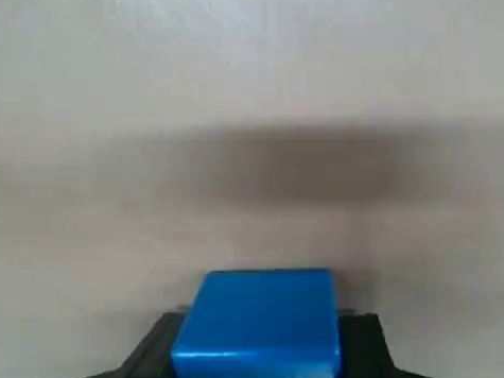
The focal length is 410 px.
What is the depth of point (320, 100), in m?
0.142
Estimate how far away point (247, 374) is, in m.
0.114
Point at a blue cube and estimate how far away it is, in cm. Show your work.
Pixel: (257, 356)
Opposite edges: (173, 360), (340, 360)
Apparent size = 340 - 173 = 167 px
Physical size ~ 4.6 cm
Distance from the camera = focal length * physical size / apparent size = 410 * 4.6 / 167 = 11.3 cm
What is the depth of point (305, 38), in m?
0.136
